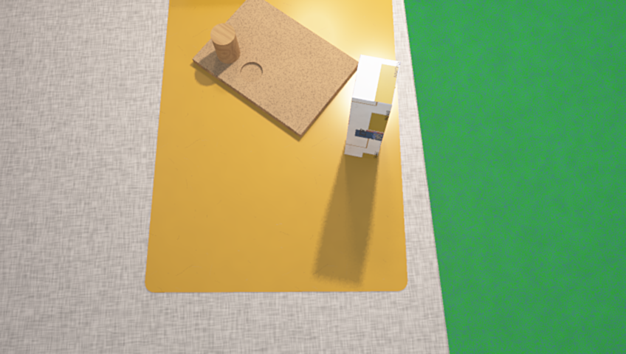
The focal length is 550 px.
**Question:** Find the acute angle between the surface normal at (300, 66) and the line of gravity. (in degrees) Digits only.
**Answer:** 0

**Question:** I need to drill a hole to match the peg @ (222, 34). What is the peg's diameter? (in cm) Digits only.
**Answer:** 3.1

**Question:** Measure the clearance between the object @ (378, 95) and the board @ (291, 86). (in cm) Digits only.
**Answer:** 3.7

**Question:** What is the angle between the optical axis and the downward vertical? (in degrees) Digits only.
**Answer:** 18

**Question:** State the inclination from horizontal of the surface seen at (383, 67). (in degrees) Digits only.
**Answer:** 0

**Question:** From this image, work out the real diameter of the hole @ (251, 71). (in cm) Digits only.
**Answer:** 3.0

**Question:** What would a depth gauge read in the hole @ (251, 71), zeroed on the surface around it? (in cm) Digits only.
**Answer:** 0.4

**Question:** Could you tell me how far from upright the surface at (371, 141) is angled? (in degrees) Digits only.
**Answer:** 0

